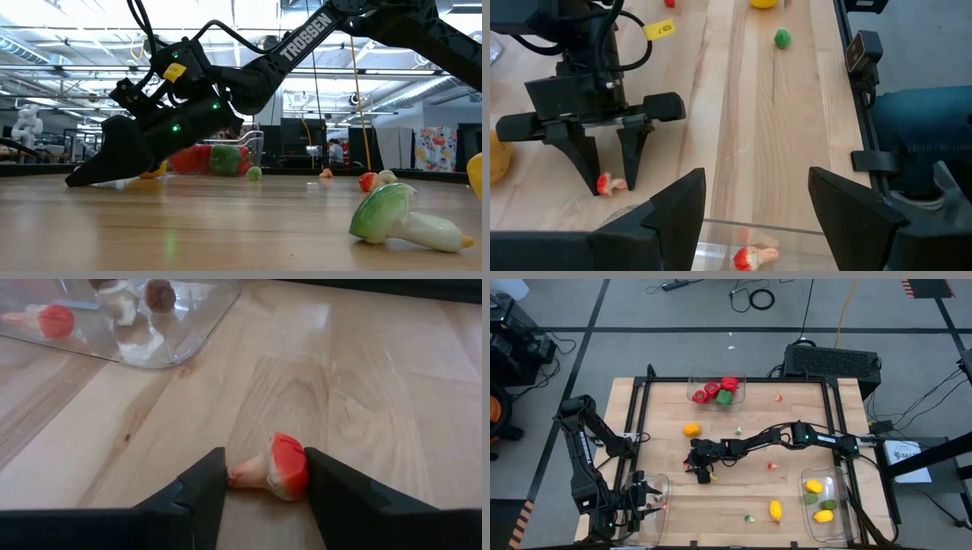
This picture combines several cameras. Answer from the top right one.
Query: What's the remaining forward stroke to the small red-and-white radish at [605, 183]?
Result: 14.4 centimetres
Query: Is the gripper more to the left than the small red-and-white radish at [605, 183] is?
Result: no
